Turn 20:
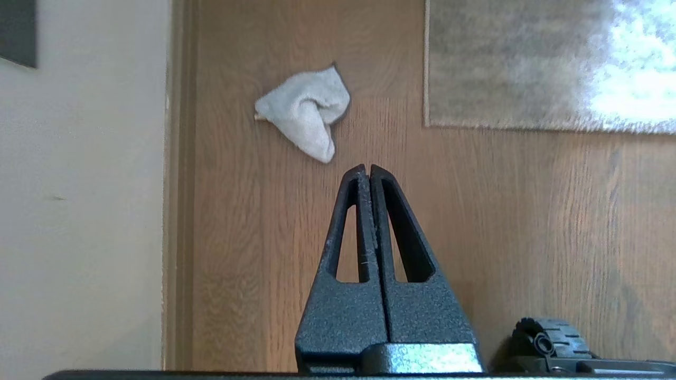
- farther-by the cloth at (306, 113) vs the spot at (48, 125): 0.229 metres.
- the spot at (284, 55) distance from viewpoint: 0.600 metres.
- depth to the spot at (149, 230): 0.497 metres.
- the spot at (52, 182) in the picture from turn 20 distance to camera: 0.316 metres.
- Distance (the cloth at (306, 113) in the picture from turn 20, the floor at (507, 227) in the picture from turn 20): 0.399 metres.
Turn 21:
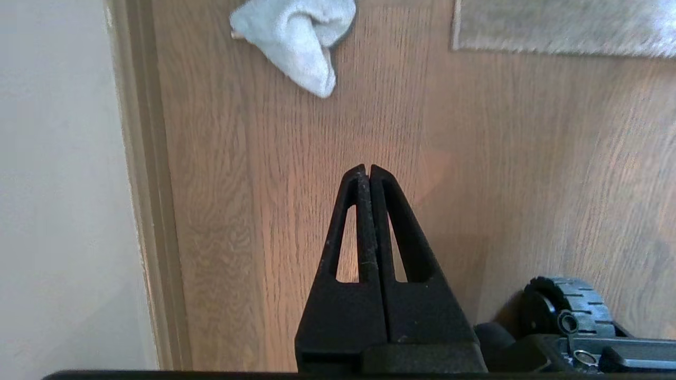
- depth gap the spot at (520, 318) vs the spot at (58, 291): 0.218 metres.
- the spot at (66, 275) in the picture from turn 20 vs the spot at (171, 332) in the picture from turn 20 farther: The spot at (171, 332) in the picture from turn 20.
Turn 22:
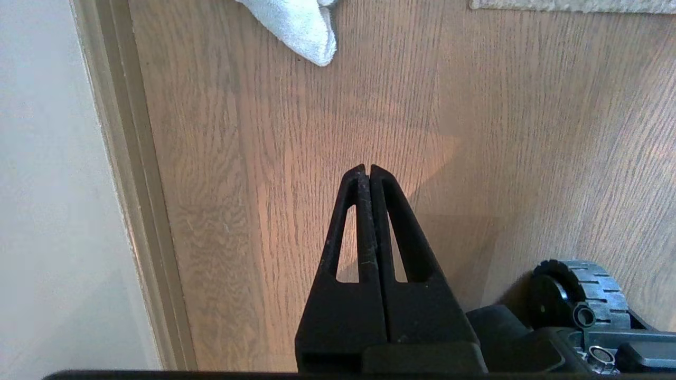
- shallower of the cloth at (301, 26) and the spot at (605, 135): The cloth at (301, 26).
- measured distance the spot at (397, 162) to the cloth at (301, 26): 0.214 metres.
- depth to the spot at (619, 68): 0.425 metres.
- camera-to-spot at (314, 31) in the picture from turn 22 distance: 0.372 metres.
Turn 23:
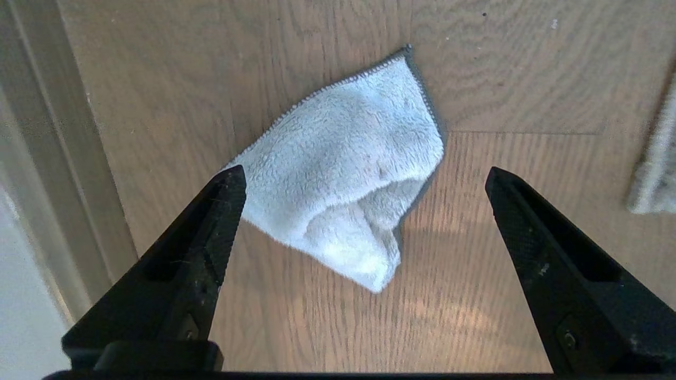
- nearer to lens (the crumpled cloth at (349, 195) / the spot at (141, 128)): The crumpled cloth at (349, 195).
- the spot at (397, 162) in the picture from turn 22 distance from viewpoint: 0.480 metres.
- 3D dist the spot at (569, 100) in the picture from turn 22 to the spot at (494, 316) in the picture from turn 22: 0.311 metres.
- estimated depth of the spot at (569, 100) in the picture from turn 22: 0.442 metres.
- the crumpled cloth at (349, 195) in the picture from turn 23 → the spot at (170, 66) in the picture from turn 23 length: 0.157 metres.
